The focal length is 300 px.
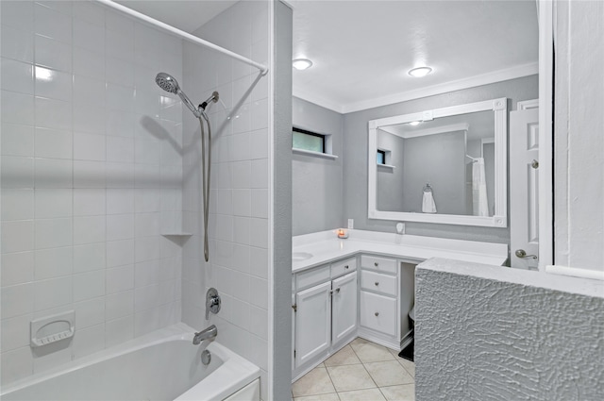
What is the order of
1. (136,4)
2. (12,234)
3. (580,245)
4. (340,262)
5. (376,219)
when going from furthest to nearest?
1. (376,219)
2. (340,262)
3. (136,4)
4. (12,234)
5. (580,245)

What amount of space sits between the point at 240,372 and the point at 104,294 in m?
0.92

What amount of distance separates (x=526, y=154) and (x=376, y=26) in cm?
156

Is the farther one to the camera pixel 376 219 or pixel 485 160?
pixel 376 219

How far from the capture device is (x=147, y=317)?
193 cm

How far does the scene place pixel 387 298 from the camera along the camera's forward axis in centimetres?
266

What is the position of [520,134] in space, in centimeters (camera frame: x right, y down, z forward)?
(175, -53, 239)

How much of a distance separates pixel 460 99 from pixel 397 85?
1.94 ft

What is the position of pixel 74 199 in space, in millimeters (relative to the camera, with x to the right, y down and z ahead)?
(-1251, -5, 1636)

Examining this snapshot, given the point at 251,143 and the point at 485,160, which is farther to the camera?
the point at 485,160

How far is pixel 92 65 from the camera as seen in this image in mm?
1688

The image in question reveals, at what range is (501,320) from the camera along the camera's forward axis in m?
0.39

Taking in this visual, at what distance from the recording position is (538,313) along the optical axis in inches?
14.2

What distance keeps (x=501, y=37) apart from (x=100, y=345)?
10.5 feet

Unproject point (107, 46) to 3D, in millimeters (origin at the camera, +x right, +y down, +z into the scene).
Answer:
(-1145, -904, 1750)

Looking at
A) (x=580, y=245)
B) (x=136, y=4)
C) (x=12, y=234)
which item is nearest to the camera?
(x=580, y=245)

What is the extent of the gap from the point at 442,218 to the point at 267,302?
209cm

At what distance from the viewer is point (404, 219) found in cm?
315

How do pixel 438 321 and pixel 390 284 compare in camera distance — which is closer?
pixel 438 321

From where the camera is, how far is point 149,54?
6.37ft

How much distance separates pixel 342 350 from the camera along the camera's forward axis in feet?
8.66

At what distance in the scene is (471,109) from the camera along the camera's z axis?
273cm

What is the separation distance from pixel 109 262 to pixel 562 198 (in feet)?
6.74
